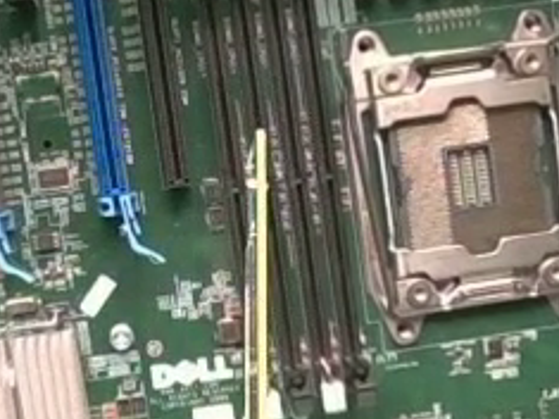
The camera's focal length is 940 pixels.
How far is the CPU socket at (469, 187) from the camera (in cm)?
30.6
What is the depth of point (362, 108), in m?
0.303
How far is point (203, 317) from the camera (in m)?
0.306
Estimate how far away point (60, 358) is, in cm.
29.8
